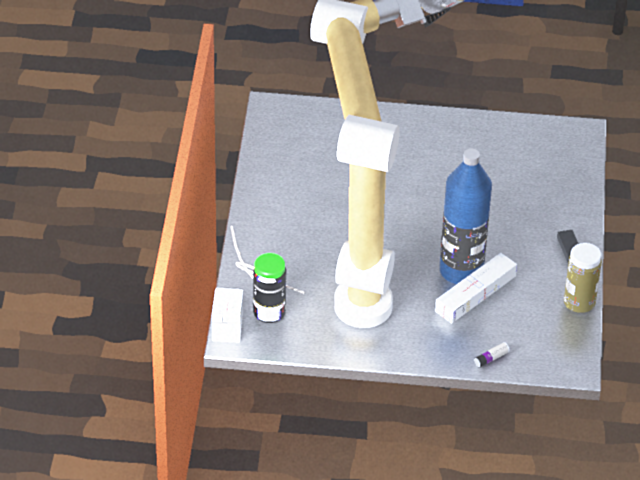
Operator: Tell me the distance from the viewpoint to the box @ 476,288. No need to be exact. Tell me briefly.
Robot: I'd say 4.8 m.
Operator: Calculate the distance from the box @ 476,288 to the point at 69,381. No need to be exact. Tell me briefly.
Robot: It's about 1.2 m.
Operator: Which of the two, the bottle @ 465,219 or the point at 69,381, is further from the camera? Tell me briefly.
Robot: Probably the point at 69,381.
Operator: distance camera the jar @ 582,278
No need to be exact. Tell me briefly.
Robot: It's 4.7 m away.
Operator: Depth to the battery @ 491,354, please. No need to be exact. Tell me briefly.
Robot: The battery @ 491,354 sits about 4.7 m away.
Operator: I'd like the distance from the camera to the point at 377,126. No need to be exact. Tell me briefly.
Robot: Somewhere near 4.4 m.
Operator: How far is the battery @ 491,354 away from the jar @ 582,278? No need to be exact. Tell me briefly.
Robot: 0.2 m
